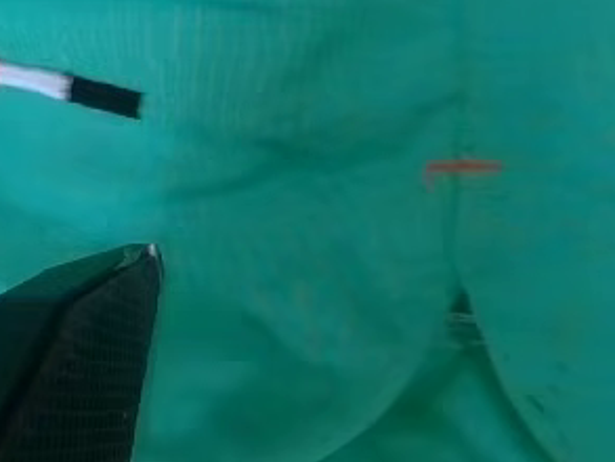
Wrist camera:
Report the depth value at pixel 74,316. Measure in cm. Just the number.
7.8

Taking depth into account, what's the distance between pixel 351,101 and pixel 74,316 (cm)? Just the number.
5.1

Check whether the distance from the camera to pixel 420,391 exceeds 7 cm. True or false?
true

